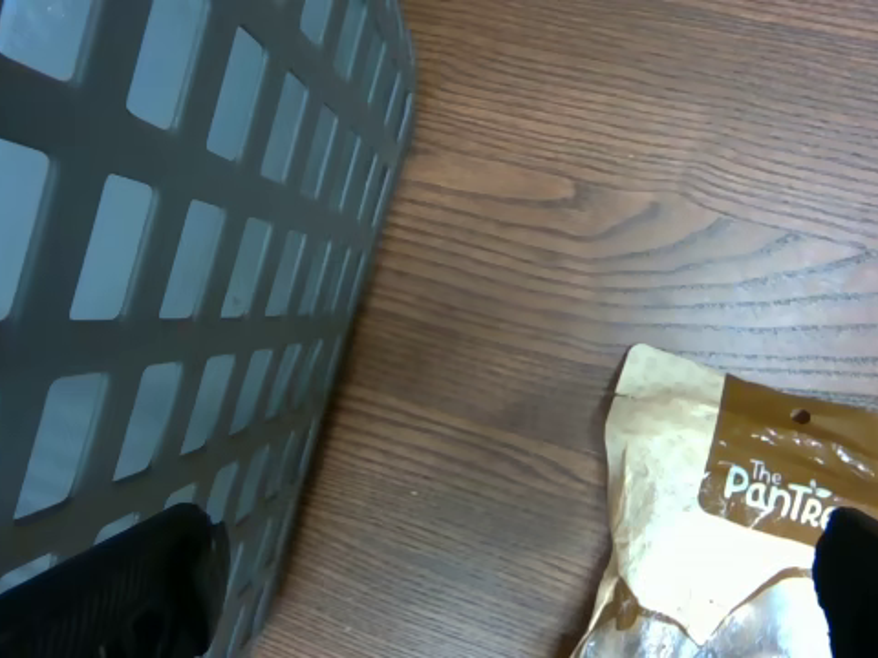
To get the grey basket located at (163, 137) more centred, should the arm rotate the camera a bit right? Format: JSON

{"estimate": "no"}

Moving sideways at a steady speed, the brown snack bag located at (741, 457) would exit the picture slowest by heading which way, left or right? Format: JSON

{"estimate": "left"}

